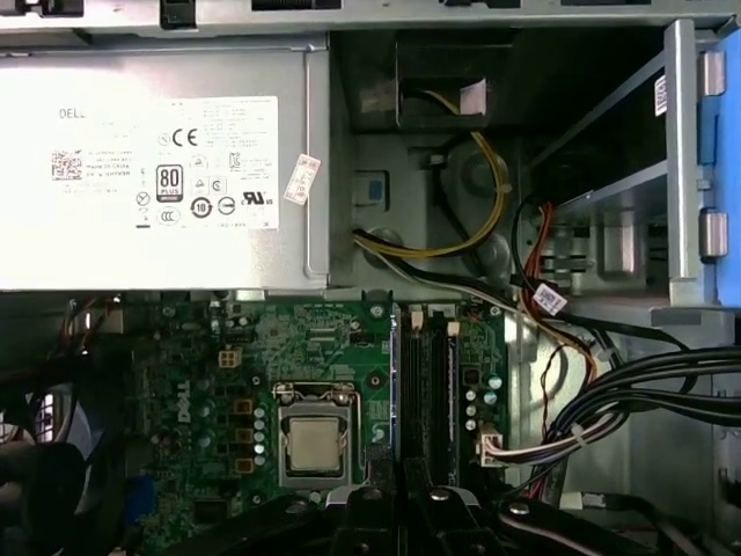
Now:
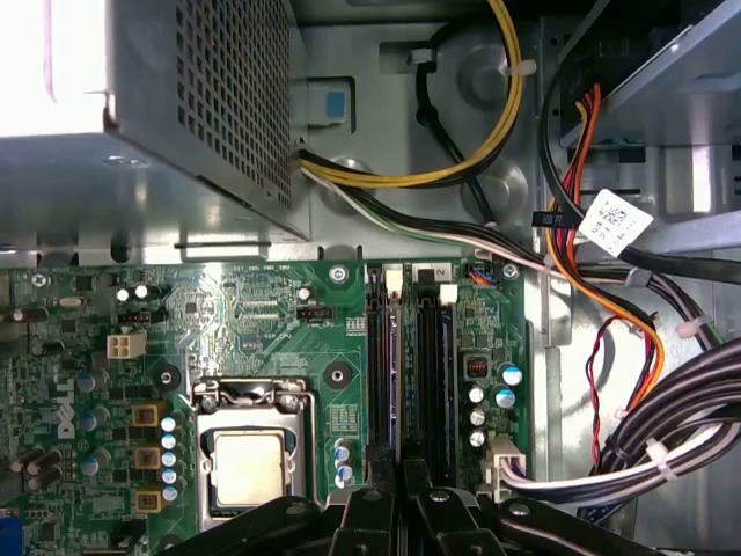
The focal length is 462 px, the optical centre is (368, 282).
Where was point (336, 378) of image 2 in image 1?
[374, 382]
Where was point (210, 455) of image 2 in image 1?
[287, 434]
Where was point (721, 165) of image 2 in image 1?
[641, 239]
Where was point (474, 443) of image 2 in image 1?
[468, 427]
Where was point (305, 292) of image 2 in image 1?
[356, 324]
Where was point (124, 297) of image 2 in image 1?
[230, 324]
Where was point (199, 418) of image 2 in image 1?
[280, 409]
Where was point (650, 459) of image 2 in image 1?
[572, 434]
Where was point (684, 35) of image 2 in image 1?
[592, 192]
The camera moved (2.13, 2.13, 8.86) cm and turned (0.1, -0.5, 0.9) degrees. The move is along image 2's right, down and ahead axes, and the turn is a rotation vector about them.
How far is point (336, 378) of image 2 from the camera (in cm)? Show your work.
In image 1: (374, 382)
Lens distortion: small
Without the rotation = (374, 382) rotated by (-0.1, 0.5, -0.9) degrees = (380, 383)
Parallax in x = 380 - 336 = 44 px
Pixels from centre = 380 - 368 = 12 px
Depth = (focal length × move right - pixels from centre × move ahead) / parallax = (462 × 2.13 - 12 × 8.86) / 44 = (984.06 - 106.32) / 44 = 877.74 / 44 = 19.9 cm
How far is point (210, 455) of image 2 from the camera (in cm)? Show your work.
In image 1: (287, 434)
Lens distortion: small
Without the rotation = (287, 434) rotated by (-0.1, 0.5, -0.9) degrees = (294, 436)
Parallax in x = 294 - 210 = 84 px
Pixels from centre = 294 - 368 = -74 px
Depth = (focal length × move right - pixels from centre × move ahead) / parallax = (462 × 2.13 - (-74) × 8.86) / 84 = (984.06 - (-655.64)) / 84 = 1639.7 / 84 = 19.5 cm
